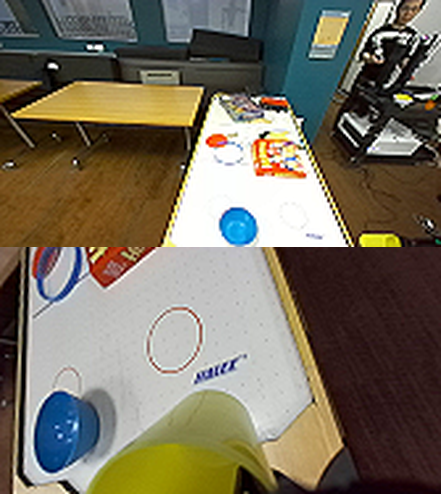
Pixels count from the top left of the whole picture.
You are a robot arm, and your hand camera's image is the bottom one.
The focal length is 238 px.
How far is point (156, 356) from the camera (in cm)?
44.2
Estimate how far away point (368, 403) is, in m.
0.91
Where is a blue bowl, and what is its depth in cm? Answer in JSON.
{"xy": [61, 432], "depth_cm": 51.9}
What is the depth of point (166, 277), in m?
0.46
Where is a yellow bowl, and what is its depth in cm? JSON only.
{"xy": [184, 458], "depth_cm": 15.4}
